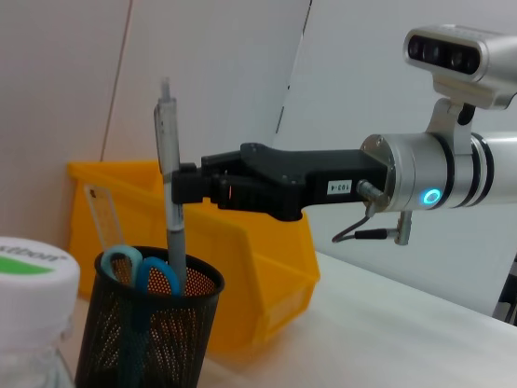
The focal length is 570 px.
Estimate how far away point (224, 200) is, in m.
0.355
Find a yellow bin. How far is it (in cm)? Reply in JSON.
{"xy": [264, 256], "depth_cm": 59.2}
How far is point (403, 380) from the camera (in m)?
0.550
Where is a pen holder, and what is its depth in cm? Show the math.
Location: (145, 340)
Endpoints: (83, 337), (203, 358)
Apparent size = √((203 − 83)² + (358 − 337)²) = 122 px
Physical size ≈ 7.6 cm
Depth = focal length × physical size ÷ apparent size = 570 × 7.6 ÷ 122 = 35.5 cm
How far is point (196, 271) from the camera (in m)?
0.403
